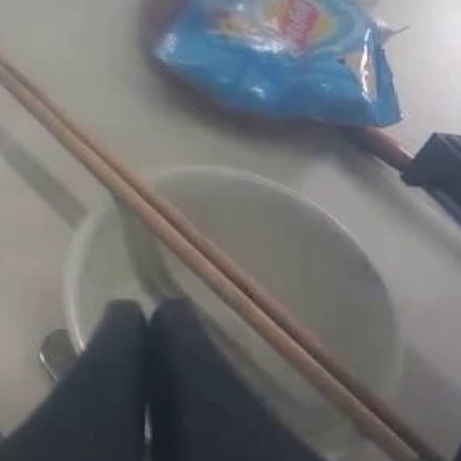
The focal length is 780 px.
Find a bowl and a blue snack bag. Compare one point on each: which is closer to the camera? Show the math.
Bowl: pixel (282, 239), depth: about 36.6 cm
Blue snack bag: pixel (278, 48), depth: about 42.5 cm
Comparison: 36.6 < 42.5
Closer to the camera: bowl
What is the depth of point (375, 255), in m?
0.419
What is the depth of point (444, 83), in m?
0.537
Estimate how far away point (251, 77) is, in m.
0.417
